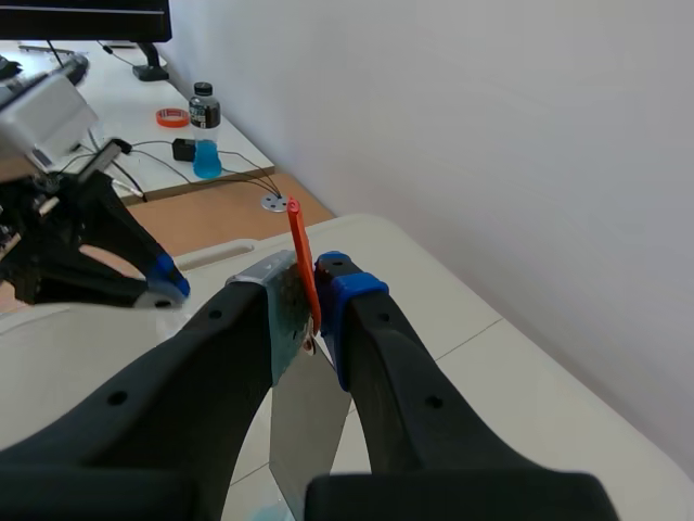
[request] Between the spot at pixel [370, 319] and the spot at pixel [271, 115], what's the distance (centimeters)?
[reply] 112 cm or so.
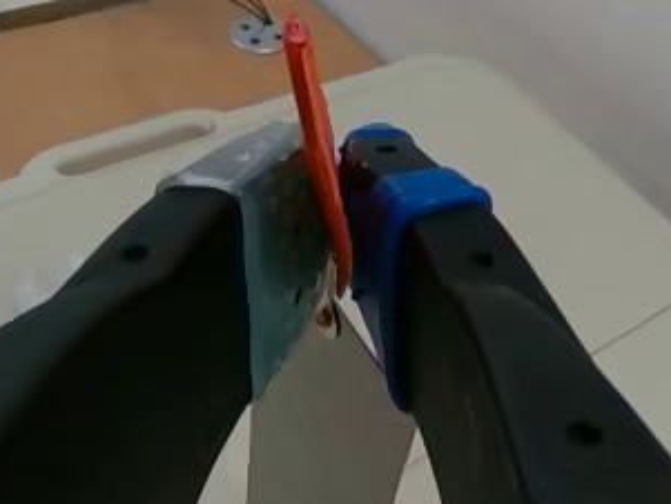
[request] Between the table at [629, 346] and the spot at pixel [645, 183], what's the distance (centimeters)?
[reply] 30 cm or so.
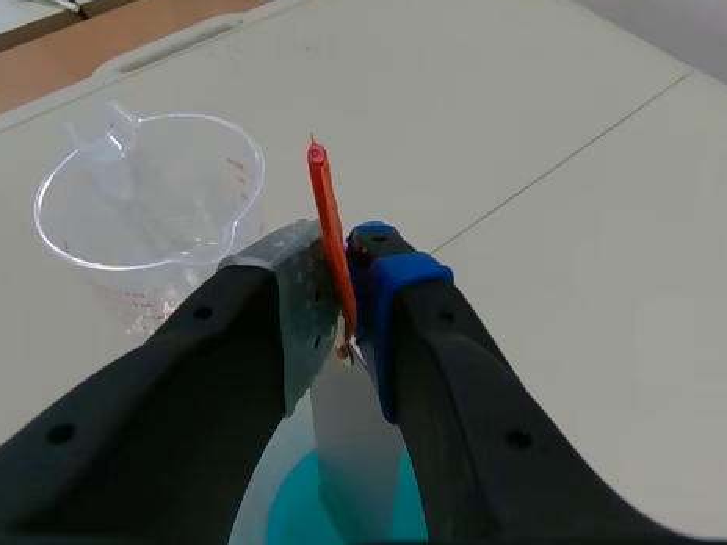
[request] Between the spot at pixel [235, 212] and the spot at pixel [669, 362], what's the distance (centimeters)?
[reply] 23 cm or so.
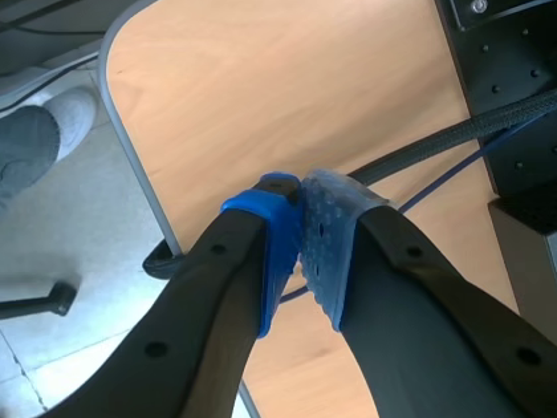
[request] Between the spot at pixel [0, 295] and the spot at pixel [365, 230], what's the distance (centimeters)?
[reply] 126 cm or so.
